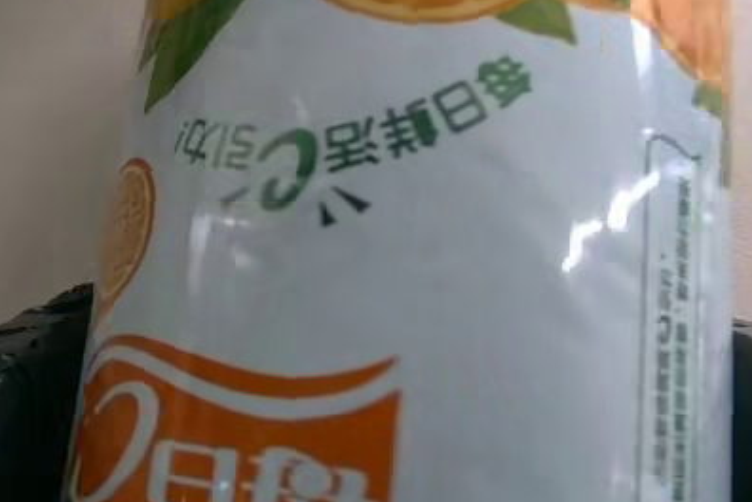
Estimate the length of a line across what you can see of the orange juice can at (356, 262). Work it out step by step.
Actual span ≈ 5.5 cm
Endpoints: (101, 262), (728, 262)
Span in pixels = 728 - 101 = 627 px
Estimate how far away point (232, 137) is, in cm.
6.1
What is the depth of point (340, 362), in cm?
5.6
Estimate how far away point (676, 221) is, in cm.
6.0
